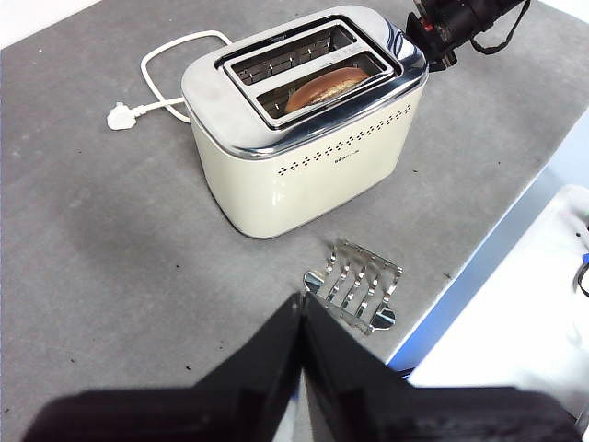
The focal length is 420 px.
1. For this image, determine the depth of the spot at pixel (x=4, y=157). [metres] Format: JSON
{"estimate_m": 0.585}
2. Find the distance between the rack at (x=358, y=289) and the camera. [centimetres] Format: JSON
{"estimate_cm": 50.0}
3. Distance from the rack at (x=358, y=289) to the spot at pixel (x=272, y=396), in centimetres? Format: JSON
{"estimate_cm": 42.9}
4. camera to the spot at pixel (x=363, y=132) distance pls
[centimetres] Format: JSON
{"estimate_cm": 42.5}
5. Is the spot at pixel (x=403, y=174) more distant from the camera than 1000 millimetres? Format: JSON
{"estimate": false}
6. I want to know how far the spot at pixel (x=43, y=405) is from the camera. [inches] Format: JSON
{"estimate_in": 16.8}
